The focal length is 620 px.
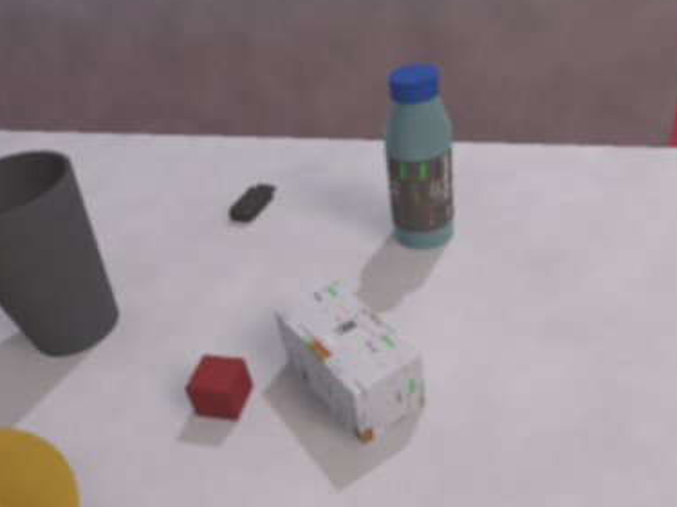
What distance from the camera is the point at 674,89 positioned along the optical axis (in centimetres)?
68.5

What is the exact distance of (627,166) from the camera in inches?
19.05

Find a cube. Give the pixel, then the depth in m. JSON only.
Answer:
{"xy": [219, 387], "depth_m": 0.324}

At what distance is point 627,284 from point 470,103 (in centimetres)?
43.7

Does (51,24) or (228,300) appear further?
(51,24)

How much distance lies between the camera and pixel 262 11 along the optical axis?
2.567ft

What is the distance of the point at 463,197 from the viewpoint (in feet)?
1.582

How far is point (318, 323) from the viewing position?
0.331 meters

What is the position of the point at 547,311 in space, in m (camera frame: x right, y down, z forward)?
(0.125, 0.035, 0.372)

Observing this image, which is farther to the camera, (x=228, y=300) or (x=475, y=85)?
(x=475, y=85)

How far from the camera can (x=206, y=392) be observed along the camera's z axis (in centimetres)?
32.5

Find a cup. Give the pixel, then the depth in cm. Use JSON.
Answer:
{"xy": [29, 248], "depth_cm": 34.1}

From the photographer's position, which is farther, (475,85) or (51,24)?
(51,24)

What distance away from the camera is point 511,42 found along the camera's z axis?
27.93 inches

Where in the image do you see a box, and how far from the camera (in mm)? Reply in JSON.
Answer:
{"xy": [352, 359], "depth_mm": 307}

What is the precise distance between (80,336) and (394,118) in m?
0.243

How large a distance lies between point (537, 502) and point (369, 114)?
0.622 m

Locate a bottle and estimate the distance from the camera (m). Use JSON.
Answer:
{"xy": [419, 159], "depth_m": 0.394}

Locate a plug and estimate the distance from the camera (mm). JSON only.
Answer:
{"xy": [251, 202], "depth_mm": 500}

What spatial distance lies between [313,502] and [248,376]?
84 mm

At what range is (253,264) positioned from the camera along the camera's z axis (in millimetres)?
451

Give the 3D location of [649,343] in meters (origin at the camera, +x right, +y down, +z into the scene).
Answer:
(0.170, 0.050, 0.341)
